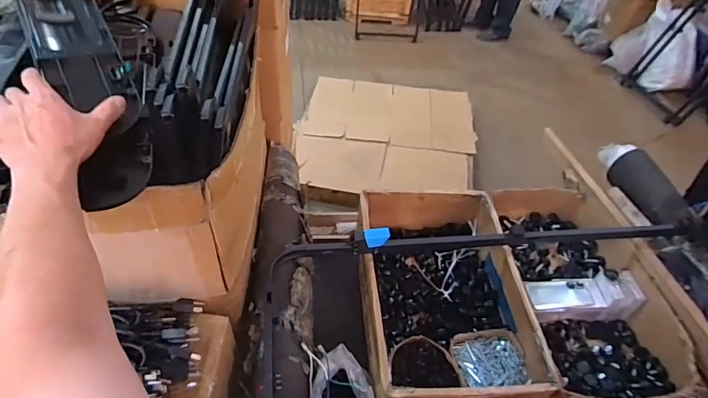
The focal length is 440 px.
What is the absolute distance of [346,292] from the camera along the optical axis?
1.062m

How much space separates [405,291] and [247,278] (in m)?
0.415

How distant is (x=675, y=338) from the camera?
949 mm

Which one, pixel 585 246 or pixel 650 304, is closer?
pixel 650 304

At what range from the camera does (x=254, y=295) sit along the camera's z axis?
0.903 m

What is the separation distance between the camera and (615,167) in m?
1.351

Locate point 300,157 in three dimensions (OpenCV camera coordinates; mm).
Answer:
(-286, -219, 2333)

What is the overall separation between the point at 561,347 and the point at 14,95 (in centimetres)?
114.0

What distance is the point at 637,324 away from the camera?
1054 millimetres

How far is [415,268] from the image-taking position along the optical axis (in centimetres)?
115.3

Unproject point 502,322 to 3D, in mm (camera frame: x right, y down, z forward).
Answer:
(351, 294, 1039)

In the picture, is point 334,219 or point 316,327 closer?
point 316,327

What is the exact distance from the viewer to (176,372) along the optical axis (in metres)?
0.664

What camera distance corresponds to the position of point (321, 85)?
9.289ft

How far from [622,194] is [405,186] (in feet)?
3.785

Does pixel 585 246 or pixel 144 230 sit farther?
pixel 585 246

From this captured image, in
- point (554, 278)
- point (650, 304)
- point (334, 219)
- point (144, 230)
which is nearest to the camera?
point (144, 230)

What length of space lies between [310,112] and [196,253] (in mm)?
2014

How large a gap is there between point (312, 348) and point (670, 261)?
34.71 inches

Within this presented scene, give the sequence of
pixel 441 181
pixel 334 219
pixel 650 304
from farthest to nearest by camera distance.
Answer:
pixel 441 181 → pixel 334 219 → pixel 650 304

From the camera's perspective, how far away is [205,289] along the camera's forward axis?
0.761 metres

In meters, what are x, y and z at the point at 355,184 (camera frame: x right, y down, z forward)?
(0.007, -0.072, 2.272)

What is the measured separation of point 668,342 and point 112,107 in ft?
3.827
